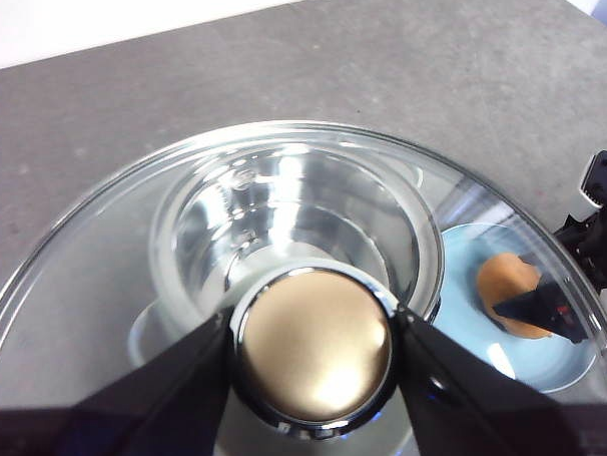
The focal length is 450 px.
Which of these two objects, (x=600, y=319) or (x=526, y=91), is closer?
(x=600, y=319)

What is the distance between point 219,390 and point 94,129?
575mm

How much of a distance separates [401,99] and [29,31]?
0.533 meters

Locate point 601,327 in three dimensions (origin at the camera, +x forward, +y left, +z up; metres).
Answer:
(0.161, -0.106, -0.035)

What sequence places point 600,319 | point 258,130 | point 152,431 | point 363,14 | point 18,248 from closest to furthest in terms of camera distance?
point 152,431
point 600,319
point 258,130
point 18,248
point 363,14

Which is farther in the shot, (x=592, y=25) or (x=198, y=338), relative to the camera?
(x=592, y=25)

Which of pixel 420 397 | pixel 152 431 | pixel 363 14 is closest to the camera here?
pixel 152 431

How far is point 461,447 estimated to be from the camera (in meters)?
0.084

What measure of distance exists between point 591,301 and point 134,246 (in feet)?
1.487

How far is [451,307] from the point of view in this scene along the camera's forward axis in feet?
1.620

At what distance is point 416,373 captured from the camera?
0.346ft

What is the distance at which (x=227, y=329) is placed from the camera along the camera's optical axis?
0.382 ft

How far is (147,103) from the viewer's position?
0.636 m

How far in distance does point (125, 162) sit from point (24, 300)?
1.457 feet

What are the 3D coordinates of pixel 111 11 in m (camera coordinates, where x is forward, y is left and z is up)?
(0.670, 0.278, 0.314)

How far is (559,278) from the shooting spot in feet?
0.568

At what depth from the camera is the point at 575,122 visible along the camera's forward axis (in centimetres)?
69.9

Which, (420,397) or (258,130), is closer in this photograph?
(420,397)

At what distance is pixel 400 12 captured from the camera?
83.8 cm

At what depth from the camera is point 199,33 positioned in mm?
741

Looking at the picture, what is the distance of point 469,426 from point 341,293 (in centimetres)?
4.2

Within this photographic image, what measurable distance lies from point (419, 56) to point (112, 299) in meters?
0.604

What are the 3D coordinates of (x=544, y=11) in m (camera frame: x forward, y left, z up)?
(0.894, -0.477, 0.429)
